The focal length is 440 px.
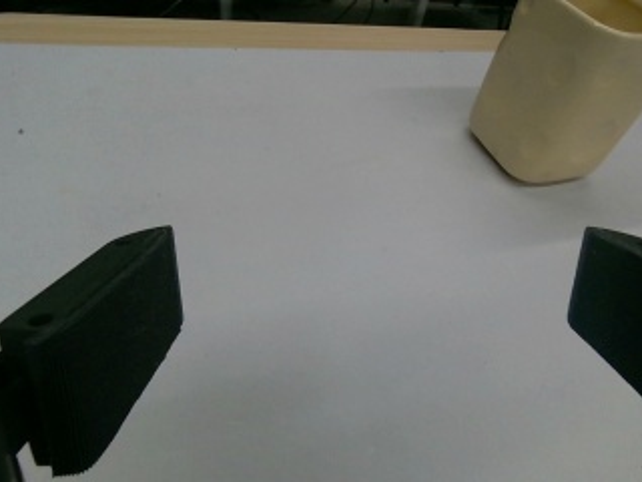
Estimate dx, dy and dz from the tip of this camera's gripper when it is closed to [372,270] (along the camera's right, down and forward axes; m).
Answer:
(0.012, 0.008, 0.127)

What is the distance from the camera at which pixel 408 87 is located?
1.234 ft

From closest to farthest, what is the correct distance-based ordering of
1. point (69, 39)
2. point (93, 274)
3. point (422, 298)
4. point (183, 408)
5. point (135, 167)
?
point (93, 274) → point (183, 408) → point (422, 298) → point (135, 167) → point (69, 39)

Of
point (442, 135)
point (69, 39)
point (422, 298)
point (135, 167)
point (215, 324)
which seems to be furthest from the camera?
point (69, 39)

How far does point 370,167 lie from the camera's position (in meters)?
0.298

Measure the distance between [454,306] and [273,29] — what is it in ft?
1.213

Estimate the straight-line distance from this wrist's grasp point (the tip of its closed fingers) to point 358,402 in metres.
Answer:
0.101

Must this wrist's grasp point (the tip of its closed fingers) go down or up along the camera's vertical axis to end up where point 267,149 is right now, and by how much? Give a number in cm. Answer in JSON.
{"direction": "up", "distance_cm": 6.9}

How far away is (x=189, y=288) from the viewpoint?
0.717ft

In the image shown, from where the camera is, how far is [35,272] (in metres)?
0.214

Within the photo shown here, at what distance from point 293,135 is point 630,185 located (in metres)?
0.263

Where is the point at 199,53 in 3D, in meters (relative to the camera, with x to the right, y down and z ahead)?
(-0.099, -0.155, 0.365)

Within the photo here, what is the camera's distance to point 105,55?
1.128 feet

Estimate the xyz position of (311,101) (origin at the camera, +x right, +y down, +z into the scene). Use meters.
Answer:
(-0.007, -0.109, 0.341)

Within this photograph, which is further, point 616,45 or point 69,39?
point 69,39

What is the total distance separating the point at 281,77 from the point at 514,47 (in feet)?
0.585

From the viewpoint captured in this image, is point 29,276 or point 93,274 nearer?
point 93,274

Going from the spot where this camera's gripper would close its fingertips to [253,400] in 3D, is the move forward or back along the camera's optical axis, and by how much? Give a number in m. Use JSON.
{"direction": "forward", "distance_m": 0.074}

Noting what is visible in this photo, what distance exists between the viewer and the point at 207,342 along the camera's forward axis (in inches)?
7.90

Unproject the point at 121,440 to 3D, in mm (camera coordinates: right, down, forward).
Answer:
(-76, 76, 170)

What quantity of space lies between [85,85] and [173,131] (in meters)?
0.080

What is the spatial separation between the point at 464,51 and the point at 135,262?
0.503m

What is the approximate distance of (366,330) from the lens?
0.703ft

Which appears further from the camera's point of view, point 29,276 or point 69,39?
point 69,39

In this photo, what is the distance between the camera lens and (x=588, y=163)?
0.304m

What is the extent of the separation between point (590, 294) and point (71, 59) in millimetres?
375

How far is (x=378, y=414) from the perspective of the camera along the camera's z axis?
0.188 m
